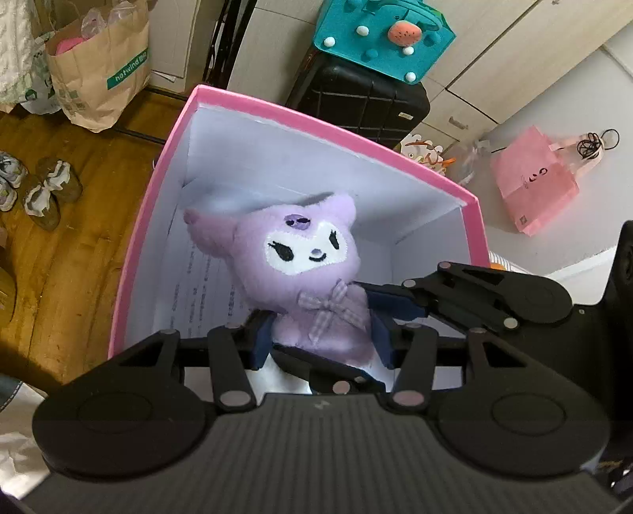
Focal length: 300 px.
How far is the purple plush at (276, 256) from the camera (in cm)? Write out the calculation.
Actual span ≈ 6.9 cm
Edges: (271, 206), (285, 345)
Apparent span = sqrt((285 - 271)^2 + (345 - 206)^2) = 140 px
Depth = focal length * actual span / apparent span = 300 * 6.9 / 140 = 14.8 cm
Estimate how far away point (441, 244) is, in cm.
22.1
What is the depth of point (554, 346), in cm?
9.7
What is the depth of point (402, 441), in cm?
4.5
